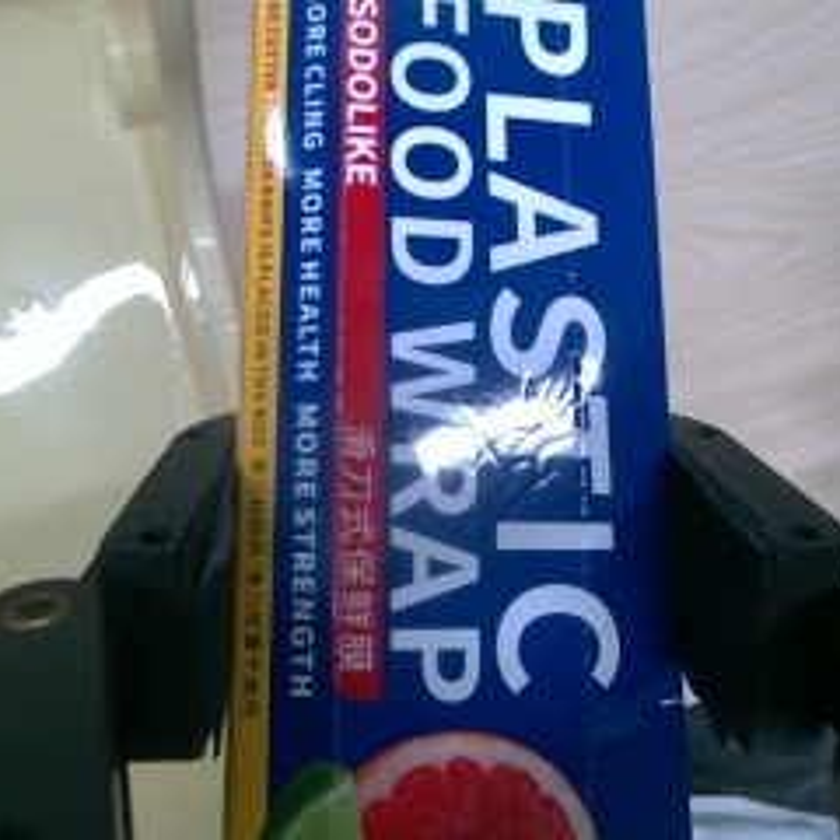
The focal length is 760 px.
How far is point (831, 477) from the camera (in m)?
0.447
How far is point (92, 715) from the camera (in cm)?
5.4
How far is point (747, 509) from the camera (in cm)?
7.8
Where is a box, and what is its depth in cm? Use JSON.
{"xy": [456, 680], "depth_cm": 8.3}
